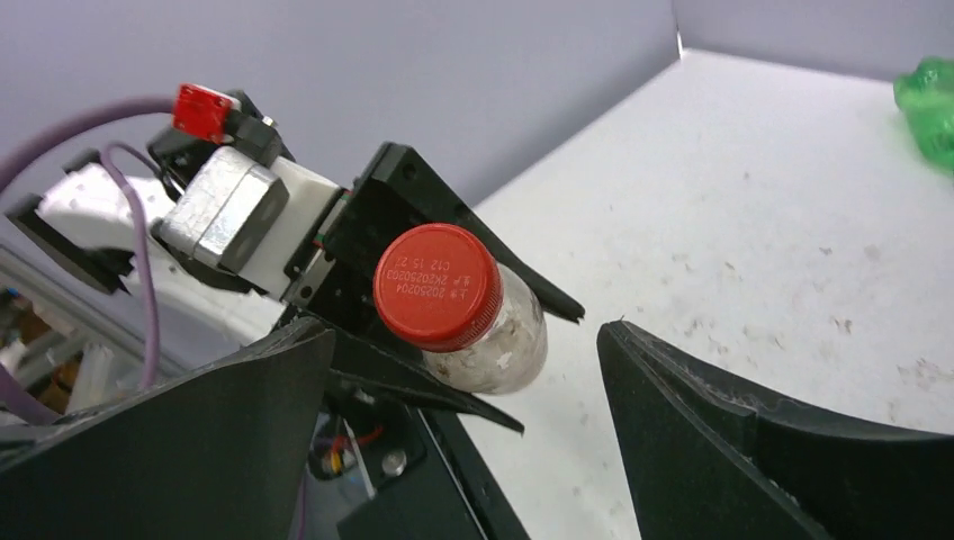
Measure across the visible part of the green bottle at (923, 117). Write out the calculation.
Actual size ≈ 10.6 cm
Edge pixels: (923, 60), (923, 153)
Size in the image = 153 - 60 = 93 px
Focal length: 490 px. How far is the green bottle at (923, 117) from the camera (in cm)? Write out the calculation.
Depth = focal length · actual size / size in the image = 490 · 10.6 / 93 = 55.8 cm
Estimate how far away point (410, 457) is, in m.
0.543
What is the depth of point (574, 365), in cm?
54.2
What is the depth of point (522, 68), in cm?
78.9
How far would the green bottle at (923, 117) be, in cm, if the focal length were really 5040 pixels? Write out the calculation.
Depth = focal length · actual size / size in the image = 5040 · 10.6 / 93 = 574.5 cm
